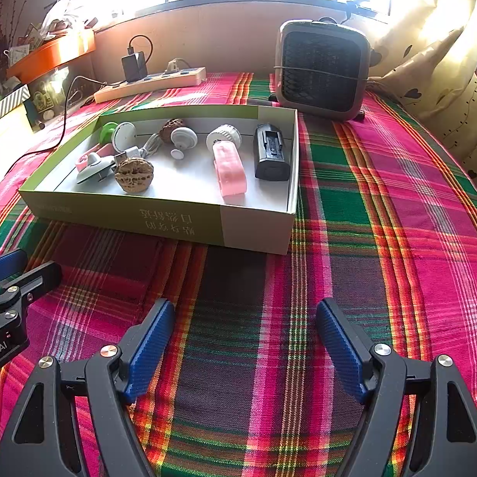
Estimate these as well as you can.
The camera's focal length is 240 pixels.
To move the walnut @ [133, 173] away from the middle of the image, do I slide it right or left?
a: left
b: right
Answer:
a
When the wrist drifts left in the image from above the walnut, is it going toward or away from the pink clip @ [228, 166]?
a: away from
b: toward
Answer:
a
